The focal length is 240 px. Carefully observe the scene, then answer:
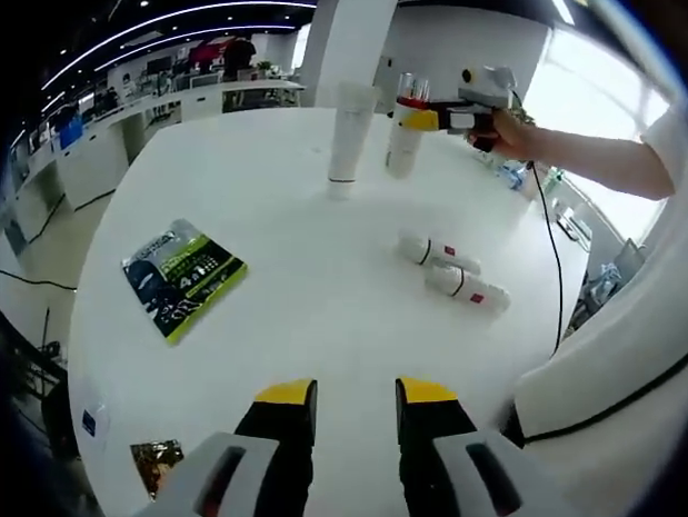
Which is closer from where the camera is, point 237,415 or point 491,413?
point 237,415

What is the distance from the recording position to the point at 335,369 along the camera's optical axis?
0.606ft

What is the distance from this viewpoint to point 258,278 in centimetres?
23.6

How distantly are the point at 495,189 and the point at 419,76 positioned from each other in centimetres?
55.8

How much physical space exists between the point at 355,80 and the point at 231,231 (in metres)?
2.802

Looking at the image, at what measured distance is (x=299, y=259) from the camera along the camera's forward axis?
10.42 inches

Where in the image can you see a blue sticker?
(92, 423)

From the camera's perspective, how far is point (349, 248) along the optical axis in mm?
292

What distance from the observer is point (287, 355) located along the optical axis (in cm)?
18.6

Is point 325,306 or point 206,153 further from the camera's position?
point 206,153

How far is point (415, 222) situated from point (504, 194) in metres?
0.513

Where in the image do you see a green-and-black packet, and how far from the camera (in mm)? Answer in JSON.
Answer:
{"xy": [183, 278], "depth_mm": 213}

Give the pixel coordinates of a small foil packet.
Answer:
(153, 464)

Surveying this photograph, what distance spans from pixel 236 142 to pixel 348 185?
0.362m

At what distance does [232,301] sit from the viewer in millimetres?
211

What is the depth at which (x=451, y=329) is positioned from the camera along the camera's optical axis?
0.232m

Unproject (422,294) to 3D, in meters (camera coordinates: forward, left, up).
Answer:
(0.261, -0.092, -0.041)

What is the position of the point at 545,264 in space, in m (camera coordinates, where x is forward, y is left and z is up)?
(0.388, -0.455, -0.004)

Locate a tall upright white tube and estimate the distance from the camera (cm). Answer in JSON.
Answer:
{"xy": [350, 136], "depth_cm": 29.2}

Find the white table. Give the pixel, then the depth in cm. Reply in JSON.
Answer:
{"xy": [298, 314], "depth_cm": 21.6}

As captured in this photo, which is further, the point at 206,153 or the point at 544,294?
the point at 206,153

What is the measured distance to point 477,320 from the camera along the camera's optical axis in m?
0.247
